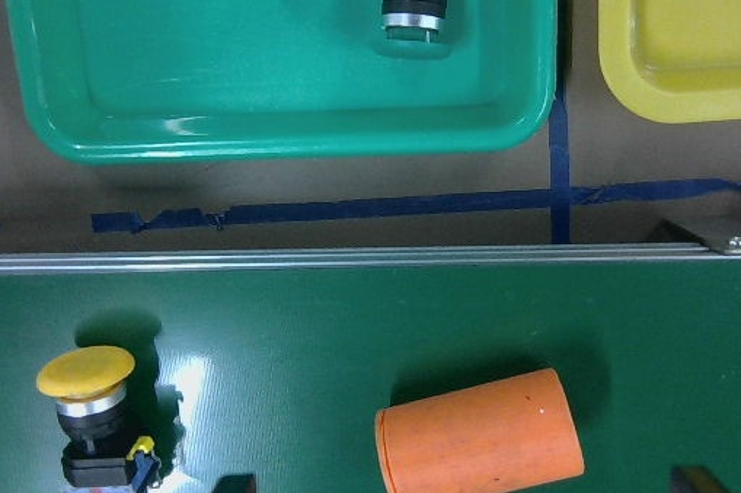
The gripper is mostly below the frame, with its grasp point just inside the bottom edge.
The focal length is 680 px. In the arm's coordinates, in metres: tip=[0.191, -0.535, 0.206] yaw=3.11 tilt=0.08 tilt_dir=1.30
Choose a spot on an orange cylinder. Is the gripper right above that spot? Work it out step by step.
Orange cylinder: at (481, 439)
Spot straight below the gripper: (442, 311)
Error right in the image ≈ 0.015 m
Error up in the image ≈ -0.048 m
Image right, in the arm's axes = (cos(yaw), sin(yaw)) = (cos(3.11), sin(3.11)) = (-1.000, 0.032)
Image up, in the arm's axes = (-sin(yaw), cos(yaw)) = (-0.032, -1.000)
Move = error right × image right + error up × image up = 0.015 × (-1.000, 0.032) + (-0.048) × (-0.032, -1.000) = (-0.013, 0.048) m
New position = tip + move = (0.191, -0.535) + (-0.013, 0.048) = (0.178, -0.487) m
Length of the move = √((-0.013)² + 0.048²) = 0.050 m
Lined up (within 0.02 m)? 0.050 ≥ 0.02, so no
